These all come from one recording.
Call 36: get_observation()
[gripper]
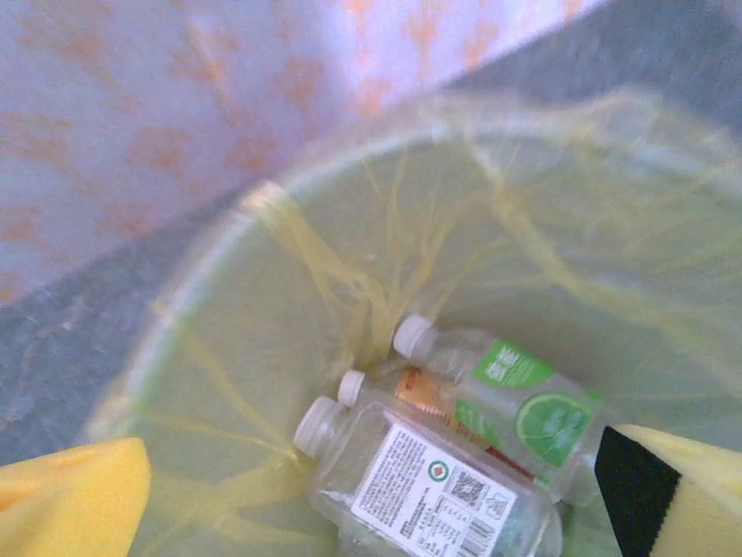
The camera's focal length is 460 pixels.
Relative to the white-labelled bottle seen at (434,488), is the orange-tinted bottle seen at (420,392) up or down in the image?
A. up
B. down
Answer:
A
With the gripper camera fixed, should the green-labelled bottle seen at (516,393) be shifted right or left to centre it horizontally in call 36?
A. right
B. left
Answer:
B
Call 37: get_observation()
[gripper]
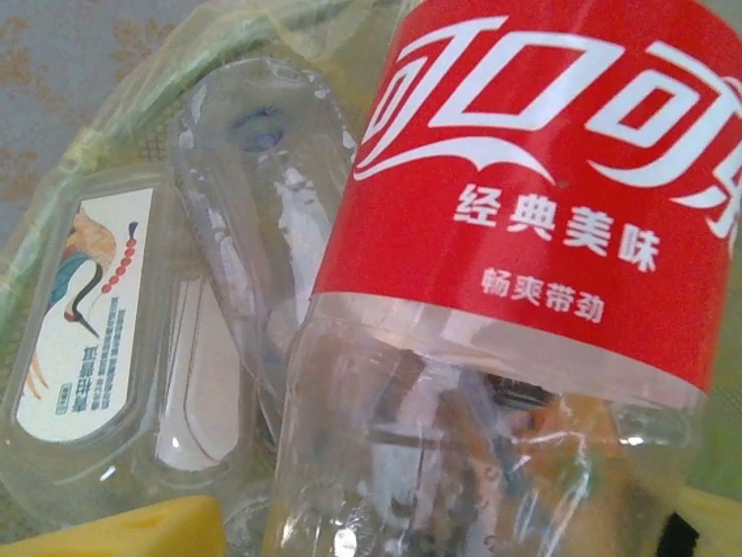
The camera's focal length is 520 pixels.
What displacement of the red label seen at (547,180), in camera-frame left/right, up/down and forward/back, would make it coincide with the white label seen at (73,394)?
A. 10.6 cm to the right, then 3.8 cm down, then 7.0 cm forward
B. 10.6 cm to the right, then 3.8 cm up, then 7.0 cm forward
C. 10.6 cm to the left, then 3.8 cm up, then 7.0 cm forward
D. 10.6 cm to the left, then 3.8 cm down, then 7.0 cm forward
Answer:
D
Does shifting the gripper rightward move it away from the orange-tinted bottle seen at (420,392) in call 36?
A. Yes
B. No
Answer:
B
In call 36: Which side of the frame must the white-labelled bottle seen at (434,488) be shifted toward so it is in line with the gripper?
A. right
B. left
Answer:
B
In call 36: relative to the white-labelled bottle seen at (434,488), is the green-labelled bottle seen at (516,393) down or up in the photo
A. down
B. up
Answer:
B
